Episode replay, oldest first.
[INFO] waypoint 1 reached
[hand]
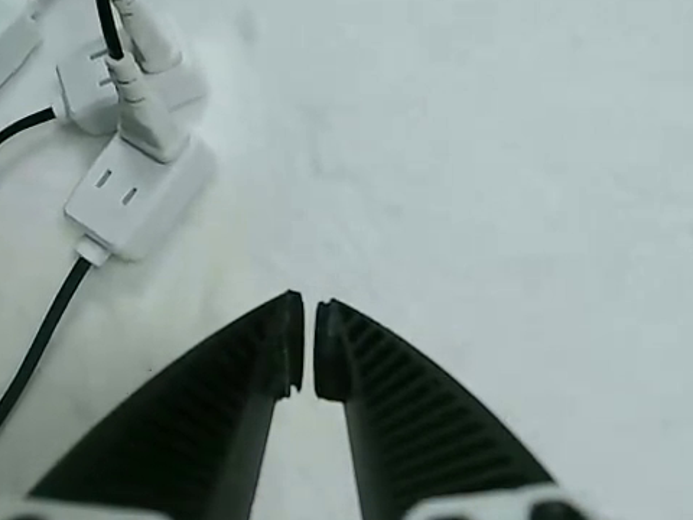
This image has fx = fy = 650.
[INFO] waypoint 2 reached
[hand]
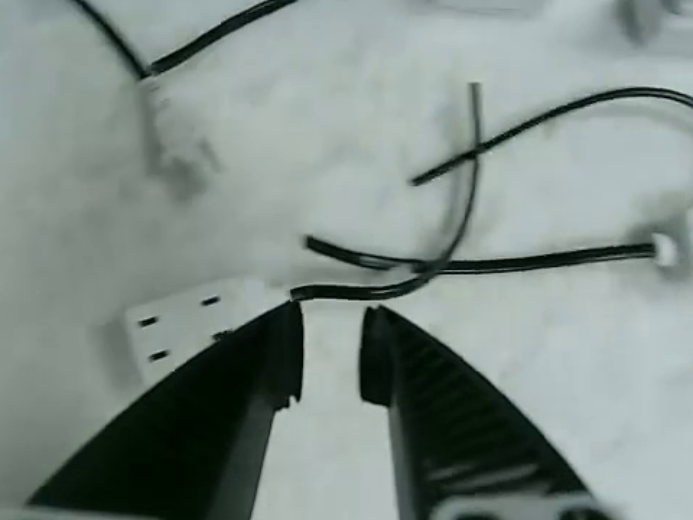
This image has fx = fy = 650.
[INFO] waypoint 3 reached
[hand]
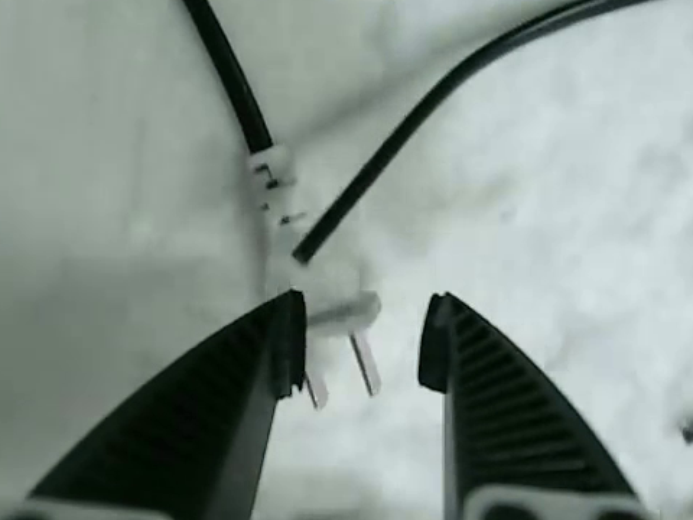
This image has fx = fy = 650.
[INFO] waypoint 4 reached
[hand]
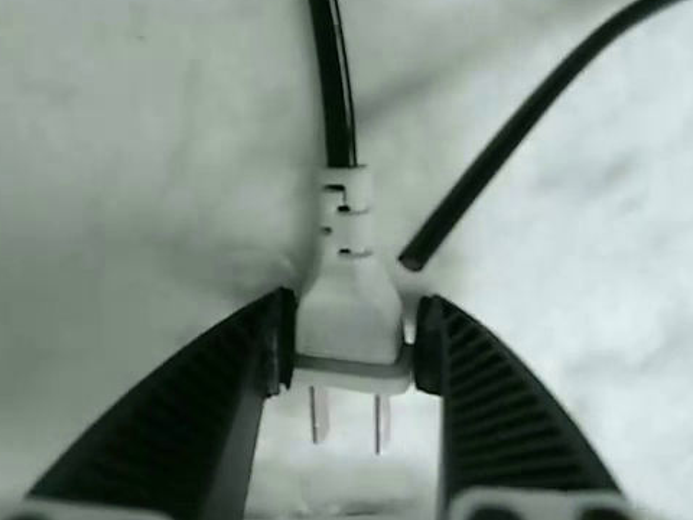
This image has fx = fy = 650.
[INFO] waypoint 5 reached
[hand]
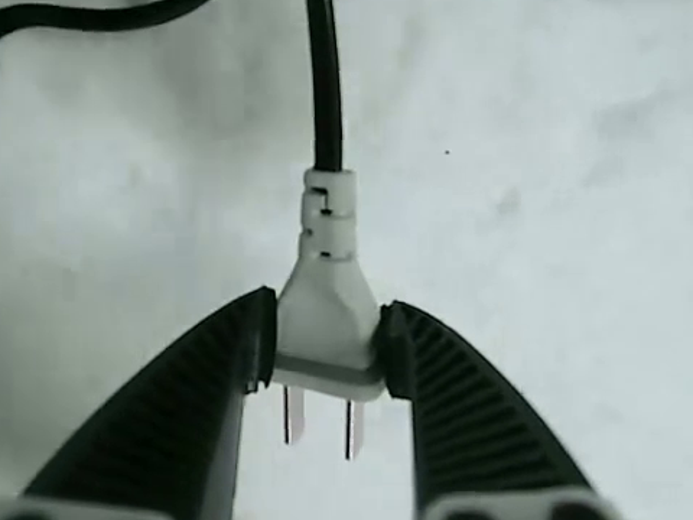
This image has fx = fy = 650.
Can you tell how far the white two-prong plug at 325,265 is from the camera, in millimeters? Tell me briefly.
Somewhere near 120 millimeters.

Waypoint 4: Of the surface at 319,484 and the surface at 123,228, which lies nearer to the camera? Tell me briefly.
The surface at 123,228 is nearer the lens.

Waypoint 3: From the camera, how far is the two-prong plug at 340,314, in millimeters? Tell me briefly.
Its depth is about 137 millimeters.

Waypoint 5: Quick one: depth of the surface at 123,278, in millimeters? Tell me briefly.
About 174 millimeters.

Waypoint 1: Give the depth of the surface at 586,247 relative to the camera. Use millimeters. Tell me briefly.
I'd estimate 212 millimeters.

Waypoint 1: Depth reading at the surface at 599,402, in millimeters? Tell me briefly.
It's 202 millimeters away.

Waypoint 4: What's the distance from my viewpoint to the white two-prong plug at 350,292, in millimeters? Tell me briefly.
Estimated at 118 millimeters.

